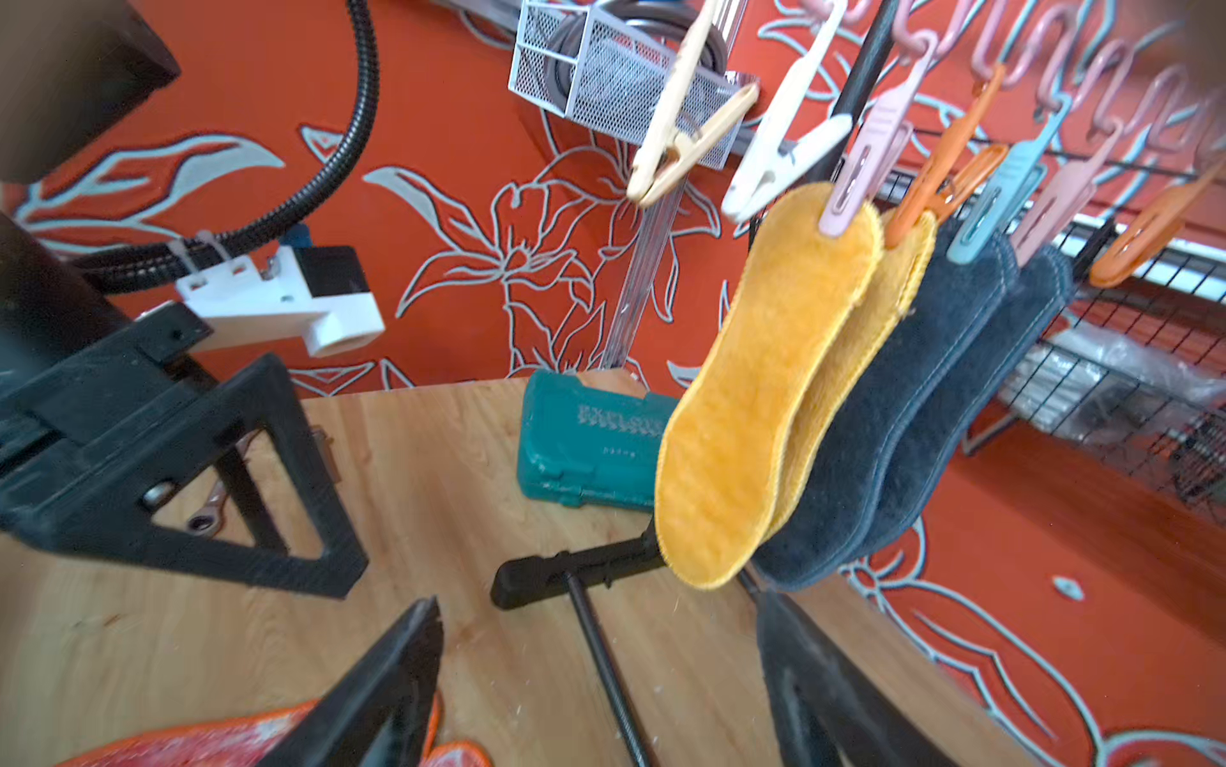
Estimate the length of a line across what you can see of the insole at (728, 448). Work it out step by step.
Real size ≈ 21.7 cm
Endpoints: (676, 574), (819, 232)
Size in the image = √((819 − 676)² + (574 − 232)²) = 371 px
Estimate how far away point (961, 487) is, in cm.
45.0
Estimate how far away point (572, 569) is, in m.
0.390
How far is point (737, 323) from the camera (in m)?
0.246
